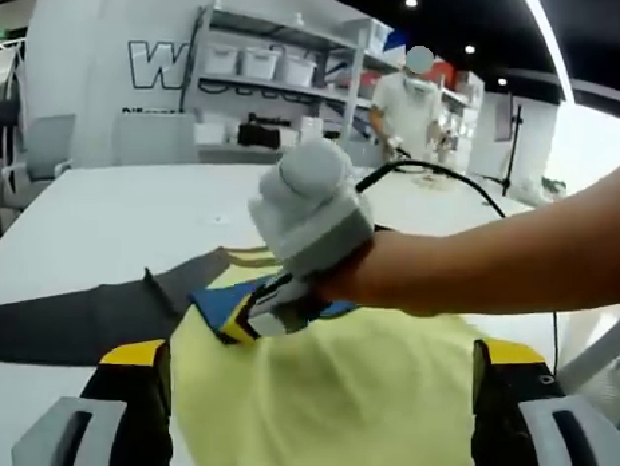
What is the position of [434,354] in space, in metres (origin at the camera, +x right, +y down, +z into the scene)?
(0.135, 0.136, 0.272)

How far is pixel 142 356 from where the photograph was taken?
8.3cm

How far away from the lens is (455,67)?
13.477ft

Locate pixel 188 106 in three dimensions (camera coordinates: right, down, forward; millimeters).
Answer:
(-900, -903, 1787)

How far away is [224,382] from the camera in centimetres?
21.3

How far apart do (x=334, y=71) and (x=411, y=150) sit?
1.89m

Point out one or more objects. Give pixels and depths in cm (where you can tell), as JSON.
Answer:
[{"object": "standing person", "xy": [407, 107], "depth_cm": 159.0}, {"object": "yellow garment", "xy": [347, 422], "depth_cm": 19.2}, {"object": "black cable", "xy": [453, 174]}, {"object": "white table", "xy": [118, 220], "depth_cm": 46.7}, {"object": "dark grey template", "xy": [52, 320]}]

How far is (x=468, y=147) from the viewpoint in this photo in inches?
170.46

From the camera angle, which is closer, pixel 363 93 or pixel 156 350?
pixel 156 350

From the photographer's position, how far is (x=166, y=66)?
198.6 cm

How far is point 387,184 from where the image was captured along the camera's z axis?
47.51 inches

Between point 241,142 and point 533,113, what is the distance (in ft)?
18.32

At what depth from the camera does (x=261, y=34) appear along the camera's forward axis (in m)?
2.20

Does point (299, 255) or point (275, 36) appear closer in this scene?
point (299, 255)

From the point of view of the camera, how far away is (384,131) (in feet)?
5.34

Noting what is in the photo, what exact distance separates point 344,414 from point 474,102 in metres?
5.51

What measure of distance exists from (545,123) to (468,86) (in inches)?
72.97

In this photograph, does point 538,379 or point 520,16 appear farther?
point 520,16
